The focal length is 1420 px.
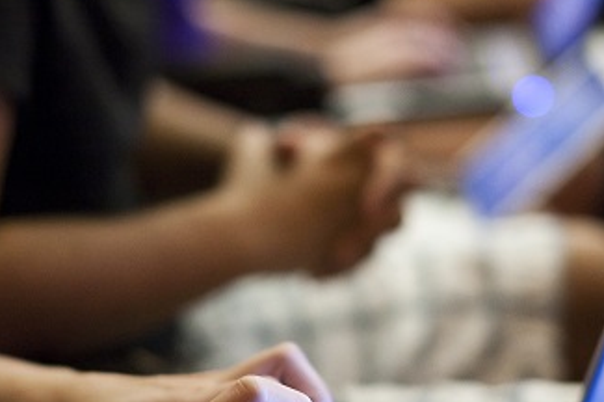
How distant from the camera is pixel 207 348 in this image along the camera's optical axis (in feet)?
4.97

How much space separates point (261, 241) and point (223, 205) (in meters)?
0.05

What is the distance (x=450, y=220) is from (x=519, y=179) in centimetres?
19

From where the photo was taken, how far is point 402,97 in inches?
95.1

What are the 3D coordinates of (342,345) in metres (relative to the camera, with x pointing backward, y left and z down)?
(-1.59, -0.04, 0.16)

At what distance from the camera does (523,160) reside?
6.65ft

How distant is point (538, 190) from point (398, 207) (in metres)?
0.57

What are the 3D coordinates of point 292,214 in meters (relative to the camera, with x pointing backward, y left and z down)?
(-1.44, 0.01, 0.01)

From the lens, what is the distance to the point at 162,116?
1902mm

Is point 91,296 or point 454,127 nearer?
point 91,296

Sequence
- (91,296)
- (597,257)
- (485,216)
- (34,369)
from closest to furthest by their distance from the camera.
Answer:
1. (34,369)
2. (91,296)
3. (597,257)
4. (485,216)

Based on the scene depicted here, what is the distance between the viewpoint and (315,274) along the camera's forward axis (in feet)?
4.83

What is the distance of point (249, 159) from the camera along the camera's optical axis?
1649 mm

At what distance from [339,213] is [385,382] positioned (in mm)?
221

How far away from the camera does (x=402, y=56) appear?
2519mm

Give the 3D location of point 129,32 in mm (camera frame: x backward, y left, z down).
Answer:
(-1449, 177, -173)

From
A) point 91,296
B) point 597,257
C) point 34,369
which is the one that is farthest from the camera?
point 597,257

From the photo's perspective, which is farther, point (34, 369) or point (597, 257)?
point (597, 257)

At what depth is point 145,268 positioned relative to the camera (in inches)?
54.1

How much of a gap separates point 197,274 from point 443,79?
120 centimetres

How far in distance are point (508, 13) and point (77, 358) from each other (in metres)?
1.94

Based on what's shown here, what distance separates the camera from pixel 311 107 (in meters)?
2.45

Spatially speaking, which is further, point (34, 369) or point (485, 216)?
point (485, 216)
